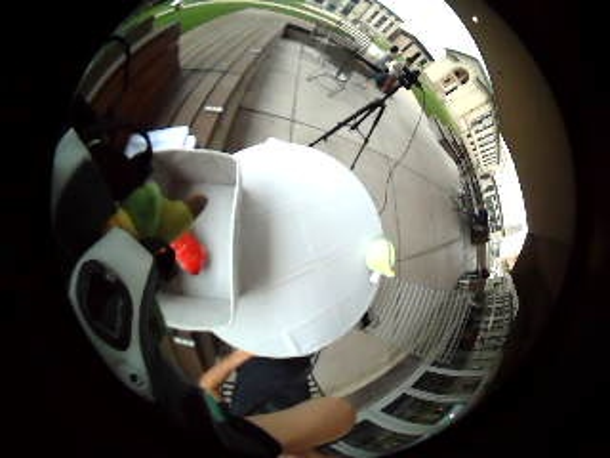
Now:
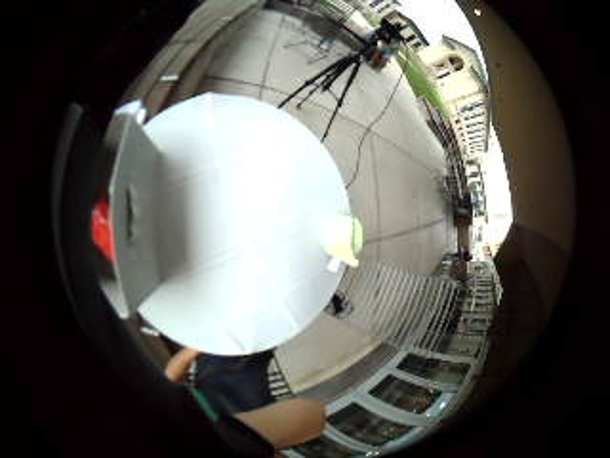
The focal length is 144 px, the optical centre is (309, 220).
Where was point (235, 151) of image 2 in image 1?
[304, 193]
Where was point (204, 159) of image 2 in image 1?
[282, 197]
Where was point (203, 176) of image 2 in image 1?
[281, 210]
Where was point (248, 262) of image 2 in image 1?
[313, 277]
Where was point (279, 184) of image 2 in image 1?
[335, 218]
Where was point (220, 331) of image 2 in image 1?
[282, 335]
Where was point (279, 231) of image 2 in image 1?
[335, 253]
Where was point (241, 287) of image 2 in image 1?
[306, 296]
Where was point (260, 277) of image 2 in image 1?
[320, 289]
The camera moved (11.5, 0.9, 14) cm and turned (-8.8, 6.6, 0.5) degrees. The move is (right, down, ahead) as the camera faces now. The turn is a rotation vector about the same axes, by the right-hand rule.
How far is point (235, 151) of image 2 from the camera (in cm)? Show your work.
Match in image 1: (304, 193)
Lens distortion: too large to triangulate
Depth ~ 31.6 cm
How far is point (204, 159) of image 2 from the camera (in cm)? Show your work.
Match in image 1: (282, 197)
Lens distortion: too large to triangulate
Depth ~ 28.3 cm
